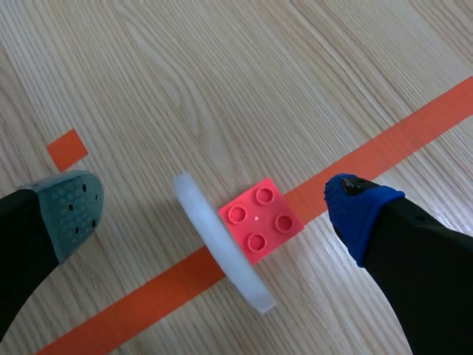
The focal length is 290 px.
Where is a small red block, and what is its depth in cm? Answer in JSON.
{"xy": [259, 218], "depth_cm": 16.0}
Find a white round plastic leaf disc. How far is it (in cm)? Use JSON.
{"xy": [224, 249], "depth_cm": 15.7}
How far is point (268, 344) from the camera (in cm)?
14.8
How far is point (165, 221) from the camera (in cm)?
16.3
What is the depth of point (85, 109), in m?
0.180
